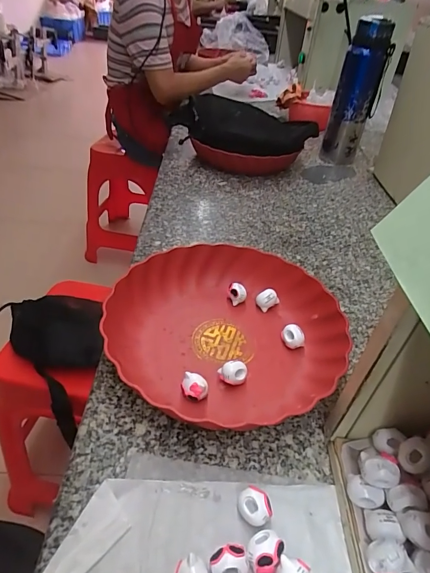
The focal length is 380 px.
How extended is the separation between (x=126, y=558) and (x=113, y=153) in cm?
156.0

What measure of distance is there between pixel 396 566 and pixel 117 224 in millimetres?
2065

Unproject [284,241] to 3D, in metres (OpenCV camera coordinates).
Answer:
(0.110, -0.071, 0.601)

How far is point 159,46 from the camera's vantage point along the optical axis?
3.650 feet

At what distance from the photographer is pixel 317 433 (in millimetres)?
344

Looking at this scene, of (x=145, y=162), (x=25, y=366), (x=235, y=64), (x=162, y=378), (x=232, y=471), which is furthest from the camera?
(x=145, y=162)

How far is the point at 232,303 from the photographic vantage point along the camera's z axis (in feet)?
1.523

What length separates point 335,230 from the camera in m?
0.639

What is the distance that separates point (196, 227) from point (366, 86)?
500mm

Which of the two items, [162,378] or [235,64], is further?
[235,64]

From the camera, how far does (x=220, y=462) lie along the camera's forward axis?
1.036ft

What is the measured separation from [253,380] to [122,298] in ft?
0.532

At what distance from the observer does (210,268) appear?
484 millimetres

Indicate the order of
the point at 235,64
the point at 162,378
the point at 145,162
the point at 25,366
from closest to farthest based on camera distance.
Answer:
the point at 162,378
the point at 25,366
the point at 235,64
the point at 145,162

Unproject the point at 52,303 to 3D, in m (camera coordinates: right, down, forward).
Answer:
(-0.319, 0.033, 0.738)

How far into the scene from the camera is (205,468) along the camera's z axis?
310mm

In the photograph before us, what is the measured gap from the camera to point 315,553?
0.883ft

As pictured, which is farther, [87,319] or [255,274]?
[87,319]

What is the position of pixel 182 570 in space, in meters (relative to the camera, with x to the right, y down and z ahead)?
(-0.021, 0.183, 0.242)

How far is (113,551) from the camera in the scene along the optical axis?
0.258m

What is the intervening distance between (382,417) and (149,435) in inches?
7.57

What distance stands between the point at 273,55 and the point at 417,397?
2.223 m

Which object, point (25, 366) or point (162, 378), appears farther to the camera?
point (25, 366)
